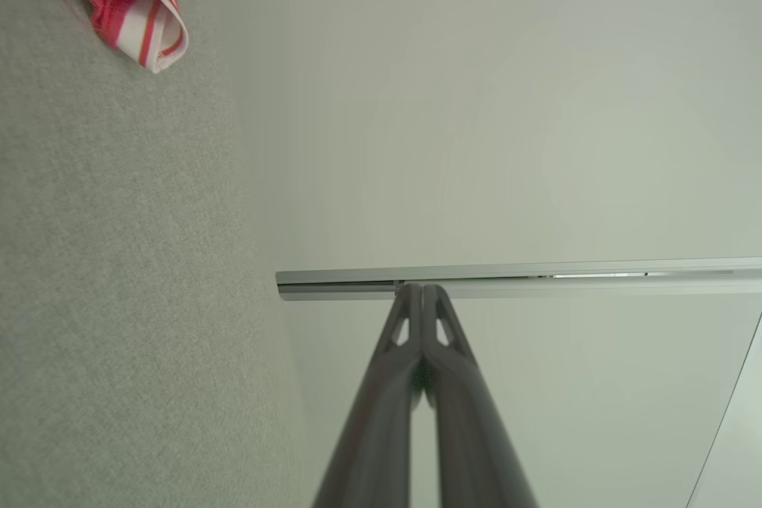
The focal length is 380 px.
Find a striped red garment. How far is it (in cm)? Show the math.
Position in the image: (139, 26)
Opposite edges: (100, 36), (186, 36)
Size in the image = 186 − 100 = 86 px
Physical size ≈ 4.2 cm
Distance = focal length × physical size / size in the image = 380 × 4.2 / 86 = 18.6 cm
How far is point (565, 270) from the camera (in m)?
0.747
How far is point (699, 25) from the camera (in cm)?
56.9
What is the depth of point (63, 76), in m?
0.166
